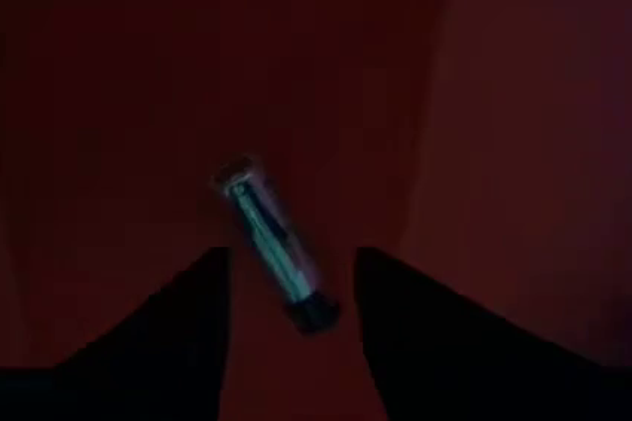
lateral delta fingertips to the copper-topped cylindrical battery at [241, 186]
Maybe 1.2 centimeters to the left.
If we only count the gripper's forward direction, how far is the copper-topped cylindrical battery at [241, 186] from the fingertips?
1.6 centimeters or so.
